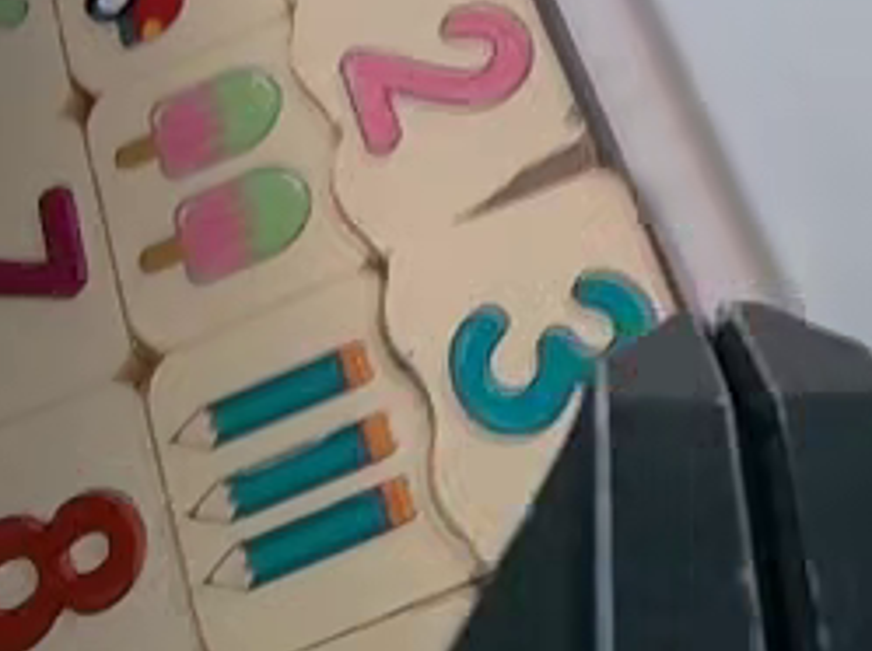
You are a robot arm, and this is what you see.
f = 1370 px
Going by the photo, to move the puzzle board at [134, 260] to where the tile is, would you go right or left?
Right

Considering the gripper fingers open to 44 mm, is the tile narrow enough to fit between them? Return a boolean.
True

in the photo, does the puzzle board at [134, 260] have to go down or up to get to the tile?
Down

